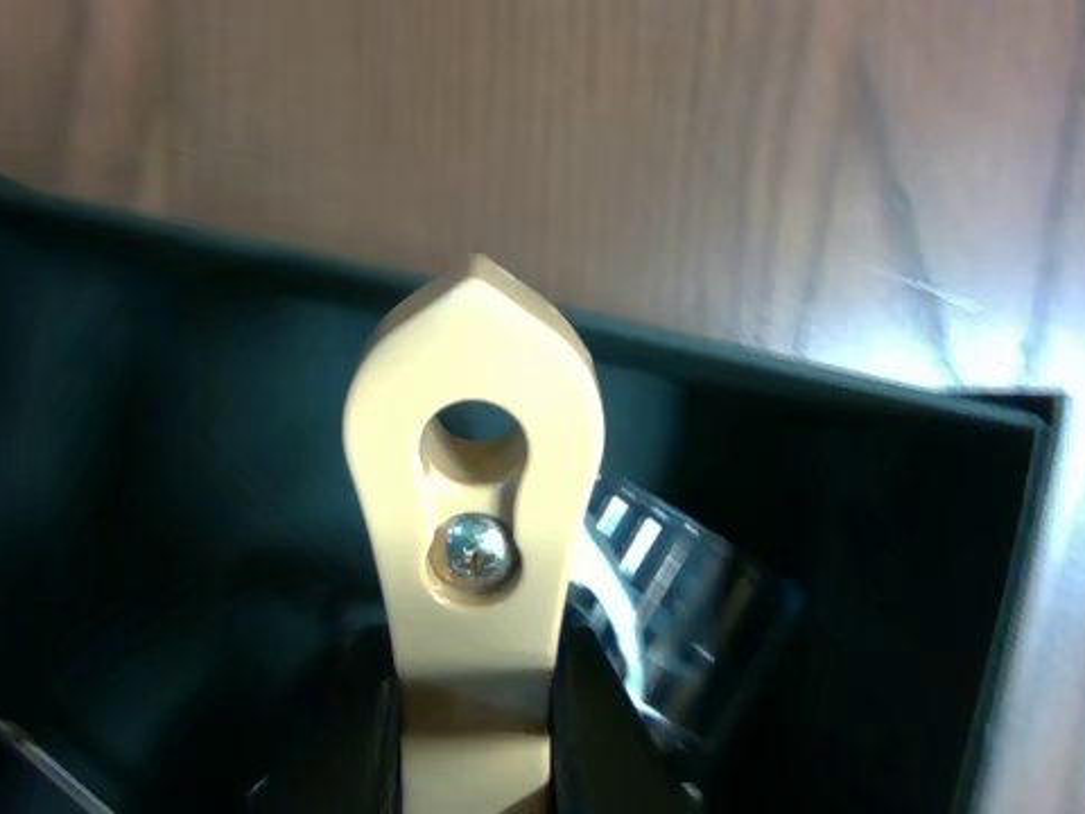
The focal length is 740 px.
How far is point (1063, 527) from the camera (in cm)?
20.2
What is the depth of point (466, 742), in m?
0.086
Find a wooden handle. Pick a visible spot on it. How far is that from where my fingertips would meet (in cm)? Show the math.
Where the fingertips would meet: pixel (484, 668), depth ~ 9.5 cm
Wooden handle: pixel (473, 342), depth ~ 7.2 cm
Forward = object depth - fingertip depth = 7.2 - 9.5 = -2.3 cm
Right of the fingertips ~ -0.1 cm
Down from the fingertips ~ -4.0 cm
Distance = sqrt(forward**2 + right**2 + down**2) = sqrt((-2.3)**2 + (-0.1)**2 + (-4.0)**2) = 4.6 cm
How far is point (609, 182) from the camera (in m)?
0.194
